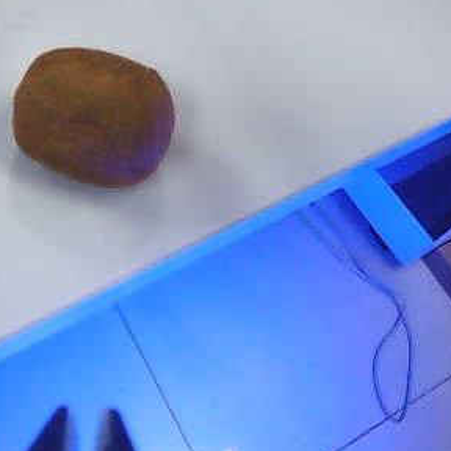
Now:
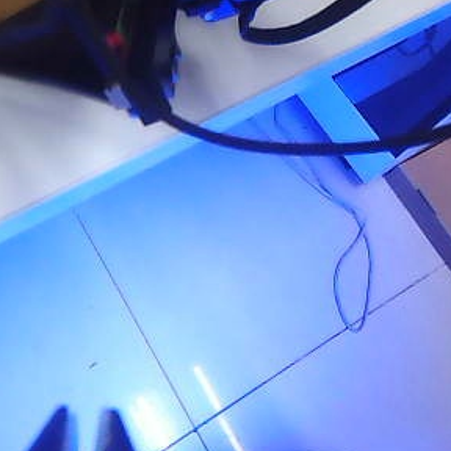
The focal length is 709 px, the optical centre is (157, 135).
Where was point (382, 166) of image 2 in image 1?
[421, 248]
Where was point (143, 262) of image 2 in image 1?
[176, 343]
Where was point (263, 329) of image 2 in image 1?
[300, 418]
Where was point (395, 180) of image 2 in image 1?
[434, 264]
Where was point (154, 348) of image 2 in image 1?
[186, 435]
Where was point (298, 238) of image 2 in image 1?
[335, 322]
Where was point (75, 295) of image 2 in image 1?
[107, 376]
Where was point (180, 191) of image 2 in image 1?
[214, 271]
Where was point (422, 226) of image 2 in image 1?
out of view
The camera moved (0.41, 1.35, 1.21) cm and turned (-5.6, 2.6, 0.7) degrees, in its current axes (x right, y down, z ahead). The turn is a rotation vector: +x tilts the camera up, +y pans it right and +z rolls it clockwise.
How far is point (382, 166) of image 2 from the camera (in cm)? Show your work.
In image 1: (421, 248)
Lens distortion: small
Without the rotation = (421, 248) rotated by (5.6, -2.6, -0.7) degrees = (383, 174)
Parallax in y = 174 − 166 = 8 px, too small to triangulate
Estimated depth ≈ 113.4 cm
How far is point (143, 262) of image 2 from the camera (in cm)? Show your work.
In image 1: (176, 343)
Lens distortion: small
Without the rotation = (176, 343) rotated by (5.6, -2.6, -0.7) degrees = (146, 270)
Parallax in y = 270 − 262 = 8 px, too small to triangulate
Estimated depth ≈ 106.2 cm
